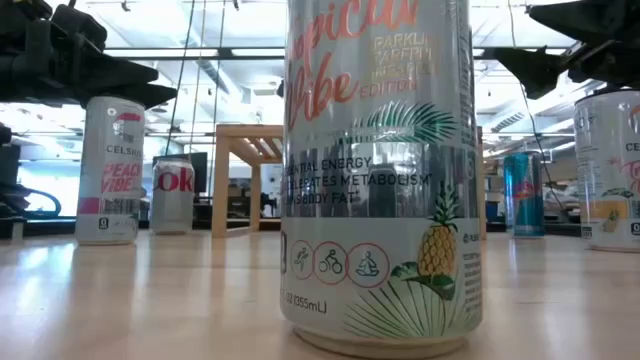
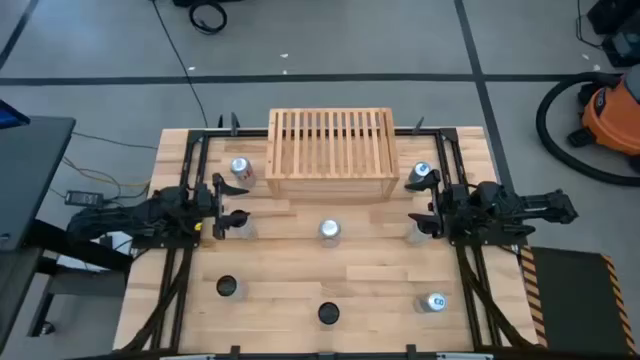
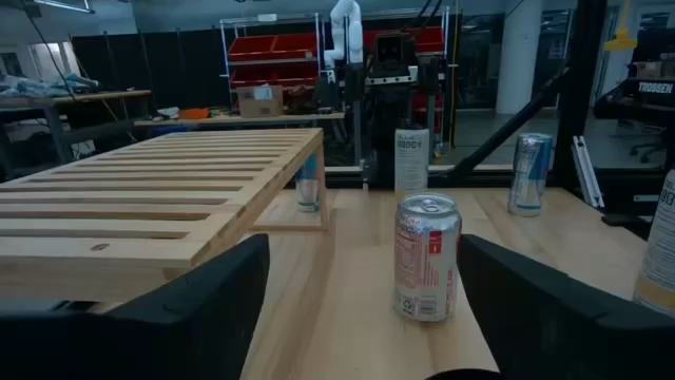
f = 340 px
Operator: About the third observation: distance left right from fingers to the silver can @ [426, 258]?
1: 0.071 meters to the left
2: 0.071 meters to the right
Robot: 2: 0.071 meters to the right
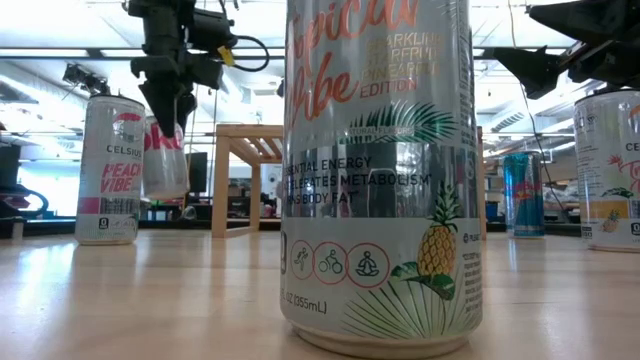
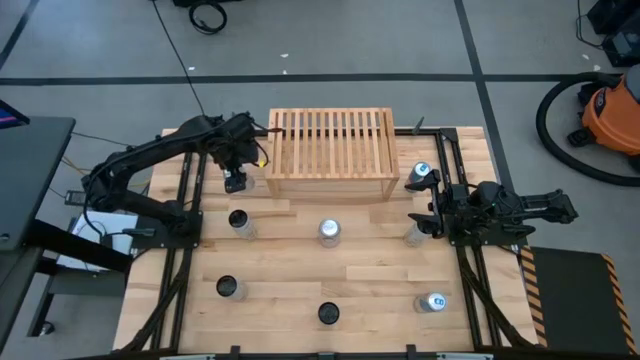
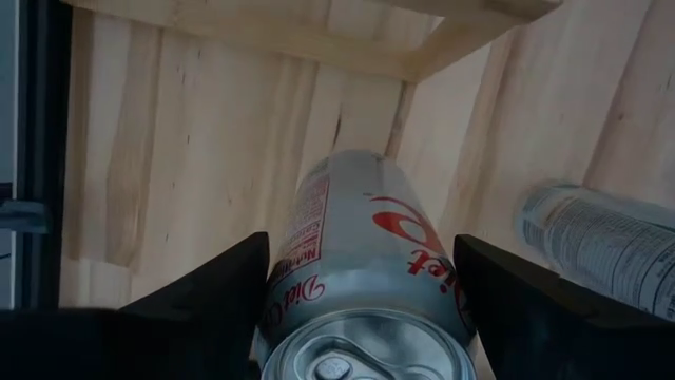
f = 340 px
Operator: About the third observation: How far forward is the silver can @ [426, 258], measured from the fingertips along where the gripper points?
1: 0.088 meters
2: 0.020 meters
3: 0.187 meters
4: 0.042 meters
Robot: 3: 0.187 meters
